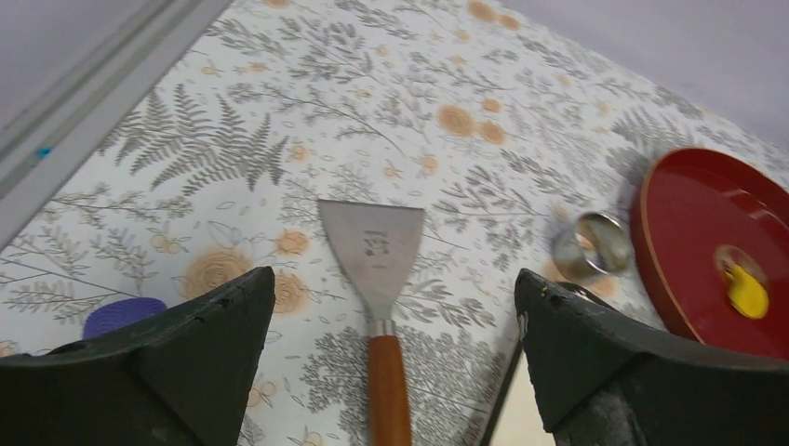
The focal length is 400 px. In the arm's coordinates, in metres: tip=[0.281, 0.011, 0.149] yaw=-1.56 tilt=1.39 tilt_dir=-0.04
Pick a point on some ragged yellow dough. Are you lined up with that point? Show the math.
Ragged yellow dough: pixel (749, 299)
Going straight down, the gripper lands at: (332, 352)
Error right in the picture ≈ 0.414 m
Error up in the picture ≈ 0.076 m
Picture right, in the arm's axes = (cos(yaw), sin(yaw)) = (cos(-1.56), sin(-1.56)) = (0.011, -1.000)
Picture up, in the arm's axes = (-sin(yaw), cos(yaw)) = (1.000, 0.011)
Move = error right × picture right + error up × picture up = 0.414 × (0.011, -1.000) + 0.076 × (1.000, 0.011) = (0.081, -0.413) m
Target = tip + move = (0.281, 0.011) + (0.081, -0.413) = (0.362, -0.402) m
Length of the move = √(0.081² + (-0.413)²) = 0.421 m
Lined up (within 0.02 m)? 0.421 ≥ 0.02, so no
